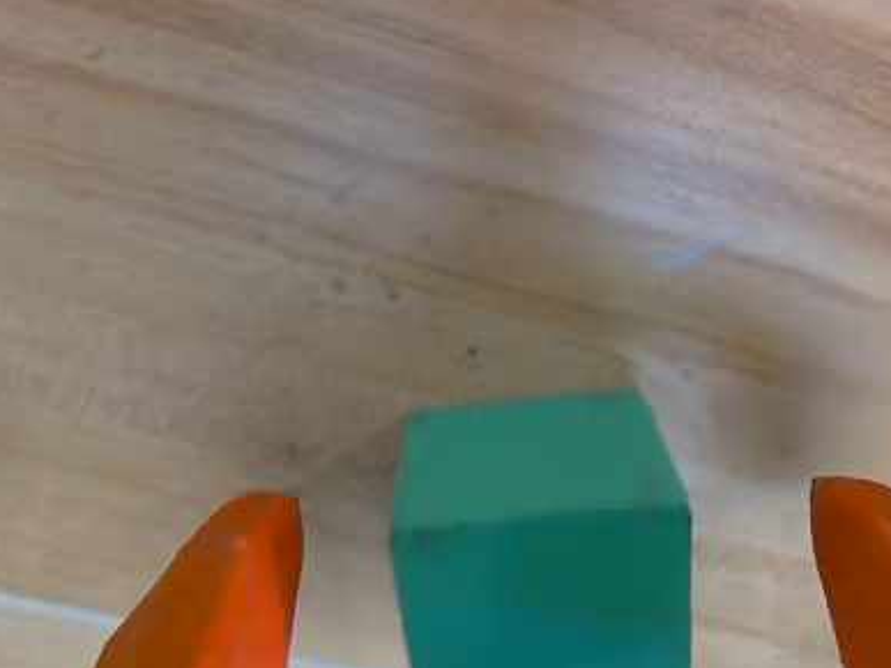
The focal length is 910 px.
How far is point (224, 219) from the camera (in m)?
0.139
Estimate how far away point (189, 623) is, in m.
0.104
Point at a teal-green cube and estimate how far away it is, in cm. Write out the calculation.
Location: (542, 530)
Opposite edges: (397, 581), (688, 557)
Apparent size = √((688 − 397)² + (581 − 557)²) = 292 px
True size ≈ 3.8 cm
Distance from the camera = focal length × true size ÷ apparent size = 910 × 3.8 ÷ 292 = 11.8 cm
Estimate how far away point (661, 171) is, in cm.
13.7
